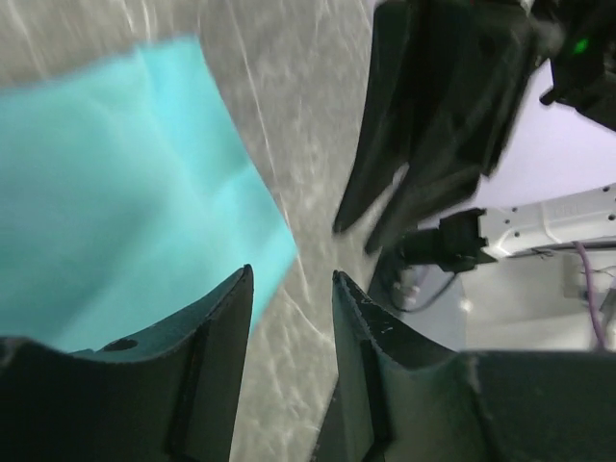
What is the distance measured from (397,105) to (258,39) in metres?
0.225

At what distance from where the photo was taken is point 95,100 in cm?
22.0

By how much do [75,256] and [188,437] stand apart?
0.169 m

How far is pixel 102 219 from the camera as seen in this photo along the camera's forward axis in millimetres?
218

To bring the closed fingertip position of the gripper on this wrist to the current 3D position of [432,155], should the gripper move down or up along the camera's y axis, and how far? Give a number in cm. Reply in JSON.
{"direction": "up", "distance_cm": 5.5}

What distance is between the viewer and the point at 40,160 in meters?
0.193

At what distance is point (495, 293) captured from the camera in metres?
1.211

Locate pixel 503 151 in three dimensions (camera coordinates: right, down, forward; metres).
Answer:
(0.110, -0.046, 0.208)

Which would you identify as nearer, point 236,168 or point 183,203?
point 183,203

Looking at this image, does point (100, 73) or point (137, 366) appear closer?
point (137, 366)

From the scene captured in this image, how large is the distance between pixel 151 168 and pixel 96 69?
6.5 cm

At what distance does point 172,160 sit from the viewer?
264mm

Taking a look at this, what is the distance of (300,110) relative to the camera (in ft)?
1.367

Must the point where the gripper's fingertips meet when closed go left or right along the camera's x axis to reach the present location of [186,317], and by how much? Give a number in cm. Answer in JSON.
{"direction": "left", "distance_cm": 2.4}

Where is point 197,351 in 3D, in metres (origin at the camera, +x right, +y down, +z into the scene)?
(-0.022, 0.024, 0.077)

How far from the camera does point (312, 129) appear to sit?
1.431 feet

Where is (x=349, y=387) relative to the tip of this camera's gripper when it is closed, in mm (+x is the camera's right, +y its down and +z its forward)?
(16, 18, -61)

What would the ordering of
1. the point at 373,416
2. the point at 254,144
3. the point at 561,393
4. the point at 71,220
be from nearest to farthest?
the point at 561,393 < the point at 373,416 < the point at 71,220 < the point at 254,144

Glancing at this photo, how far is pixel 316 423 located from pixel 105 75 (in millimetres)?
362

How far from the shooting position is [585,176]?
82.7cm

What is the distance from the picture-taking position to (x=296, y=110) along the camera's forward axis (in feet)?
1.347

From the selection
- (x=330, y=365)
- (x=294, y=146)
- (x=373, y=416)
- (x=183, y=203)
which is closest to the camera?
(x=373, y=416)

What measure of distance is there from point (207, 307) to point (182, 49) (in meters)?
0.247

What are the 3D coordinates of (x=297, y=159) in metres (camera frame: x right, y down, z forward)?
(-0.009, -0.079, 0.404)

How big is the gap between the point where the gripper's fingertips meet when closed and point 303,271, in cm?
24.7

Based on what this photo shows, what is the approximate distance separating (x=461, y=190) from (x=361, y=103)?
1.290 ft

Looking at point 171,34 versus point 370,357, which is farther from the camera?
point 171,34
